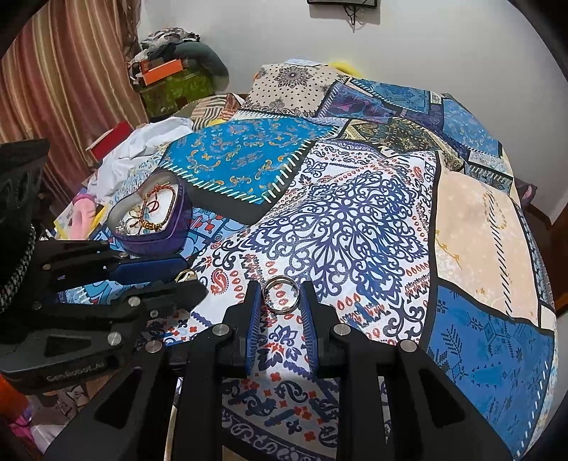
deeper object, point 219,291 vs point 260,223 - point 260,223
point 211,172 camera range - 0.280 meters
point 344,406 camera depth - 0.046 meters
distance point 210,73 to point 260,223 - 1.796 meters
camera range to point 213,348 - 0.067 meters
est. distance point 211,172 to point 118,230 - 0.144 meters
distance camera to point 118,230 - 0.196 meters
